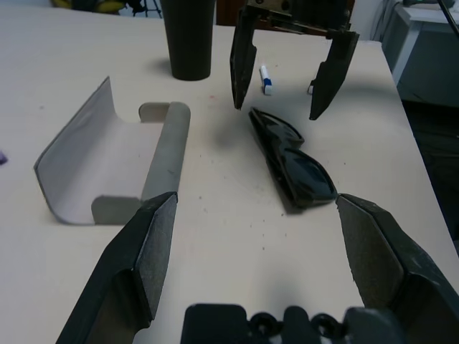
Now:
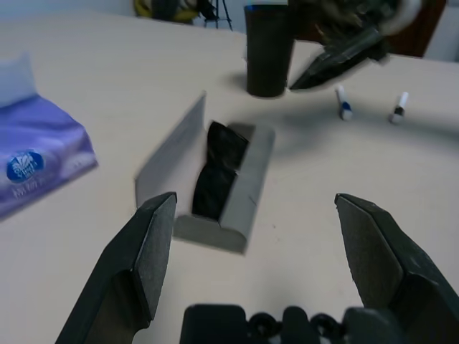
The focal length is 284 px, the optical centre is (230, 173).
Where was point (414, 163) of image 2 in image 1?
[329, 127]
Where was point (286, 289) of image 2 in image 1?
[209, 253]
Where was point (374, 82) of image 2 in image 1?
[295, 59]
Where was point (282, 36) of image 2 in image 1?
[197, 15]
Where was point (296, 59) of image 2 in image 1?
[222, 43]
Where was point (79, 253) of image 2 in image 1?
out of view
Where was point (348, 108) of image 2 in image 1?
[269, 83]
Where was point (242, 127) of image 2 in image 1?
[163, 107]
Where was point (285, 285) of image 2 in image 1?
[208, 250]
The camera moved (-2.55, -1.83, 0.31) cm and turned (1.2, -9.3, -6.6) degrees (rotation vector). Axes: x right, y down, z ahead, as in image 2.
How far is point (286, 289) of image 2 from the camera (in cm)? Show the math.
In image 1: (209, 253)
Lens distortion: small
With the camera's turn undone = (209, 253) rotated by (-1.2, 9.3, 6.6) degrees = (246, 259)
Disparity in x = 246 - 286 = -40 px
Pixels from centre = 246 - 230 = 16 px
Depth = (focal length × move right - pixels from centre × move ahead) / disparity = (284 × (-2.55) - 16 × 0.31) / (-40) = (-724.2 - 4.96) / (-40) = -729.16 / (-40) = 18.2 cm
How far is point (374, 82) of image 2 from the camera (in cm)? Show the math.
In image 1: (295, 59)
Lens distortion: small
With the camera's turn undone = (295, 59) rotated by (-1.2, 9.3, 6.6) degrees = (358, 71)
Disparity in x = 358 - 374 = -16 px
Pixels from centre = 358 - 230 = 128 px
Depth = (focal length × move right - pixels from centre × move ahead) / disparity = (284 × (-2.55) - 128 × 0.31) / (-16) = (-724.2 - 39.68) / (-16) = -763.88 / (-16) = 47.7 cm
